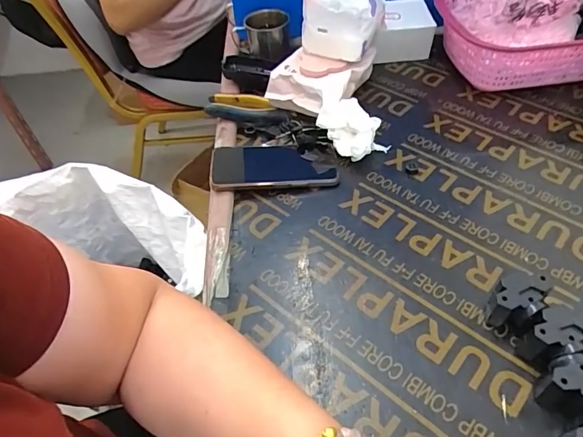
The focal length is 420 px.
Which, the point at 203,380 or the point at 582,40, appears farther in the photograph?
the point at 582,40

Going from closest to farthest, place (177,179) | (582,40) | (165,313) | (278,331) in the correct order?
(165,313) < (278,331) < (582,40) < (177,179)

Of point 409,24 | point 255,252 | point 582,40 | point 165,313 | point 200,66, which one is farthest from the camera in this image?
point 200,66

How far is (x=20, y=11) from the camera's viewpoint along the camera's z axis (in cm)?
109.9

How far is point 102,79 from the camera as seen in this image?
45.89 inches

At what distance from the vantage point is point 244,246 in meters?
0.487

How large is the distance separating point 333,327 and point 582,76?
561 mm

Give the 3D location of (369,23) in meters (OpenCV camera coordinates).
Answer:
(0.104, -0.261, 0.562)

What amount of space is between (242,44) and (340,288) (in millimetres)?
520

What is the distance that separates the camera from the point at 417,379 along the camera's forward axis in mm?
377

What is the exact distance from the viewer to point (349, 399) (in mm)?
371

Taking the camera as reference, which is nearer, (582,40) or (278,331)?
(278,331)

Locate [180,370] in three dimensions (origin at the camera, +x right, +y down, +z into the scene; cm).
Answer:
(-8.3, 11.4, 31.7)

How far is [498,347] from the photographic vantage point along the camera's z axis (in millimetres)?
394

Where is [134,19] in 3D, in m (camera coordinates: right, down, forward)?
(-0.330, -0.418, 0.885)

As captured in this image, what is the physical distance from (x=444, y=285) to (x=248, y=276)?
0.206 m

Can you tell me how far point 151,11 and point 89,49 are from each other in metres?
0.339

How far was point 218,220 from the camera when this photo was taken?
0.500 m

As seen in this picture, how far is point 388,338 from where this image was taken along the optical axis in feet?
1.326

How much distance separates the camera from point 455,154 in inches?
22.18

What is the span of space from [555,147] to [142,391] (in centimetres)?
56.8

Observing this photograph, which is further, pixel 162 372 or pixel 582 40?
pixel 582 40

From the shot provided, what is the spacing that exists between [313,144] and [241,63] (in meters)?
0.219
